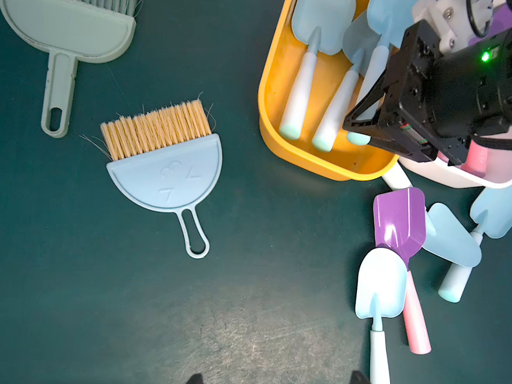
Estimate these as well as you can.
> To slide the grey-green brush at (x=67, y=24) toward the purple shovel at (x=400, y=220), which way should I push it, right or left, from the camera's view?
Right
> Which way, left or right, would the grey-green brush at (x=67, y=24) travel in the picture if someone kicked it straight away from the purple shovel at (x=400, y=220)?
Left
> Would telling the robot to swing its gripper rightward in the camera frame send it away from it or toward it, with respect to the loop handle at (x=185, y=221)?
Away from it
